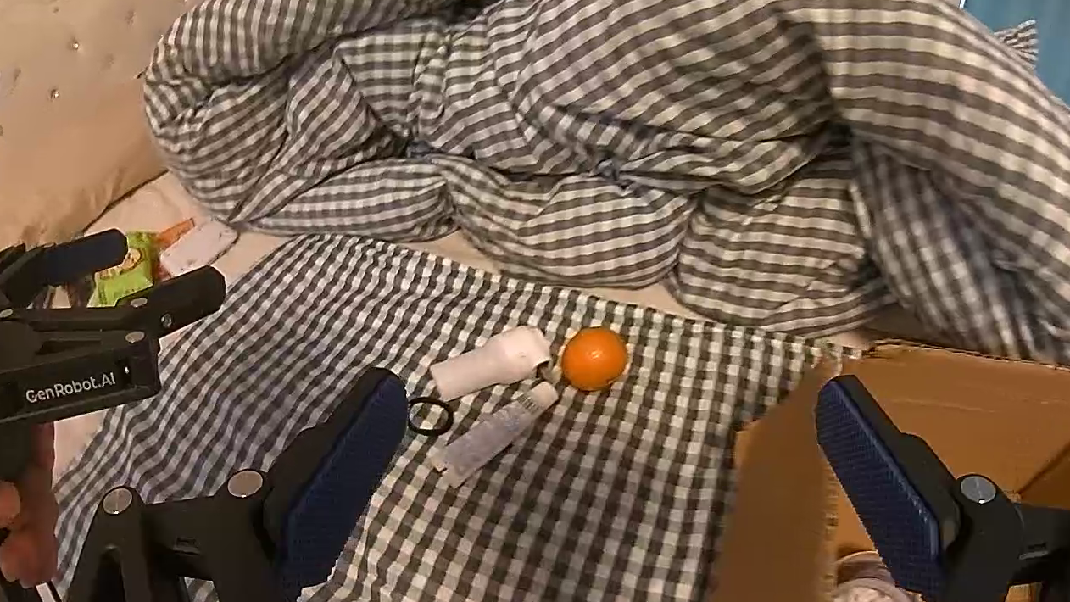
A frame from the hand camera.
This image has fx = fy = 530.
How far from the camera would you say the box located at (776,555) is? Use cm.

The camera is 21.1 cm from the box located at (776,555).

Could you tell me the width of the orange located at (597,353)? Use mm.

Roughly 55 mm.

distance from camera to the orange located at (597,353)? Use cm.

Close to 40.9 cm.

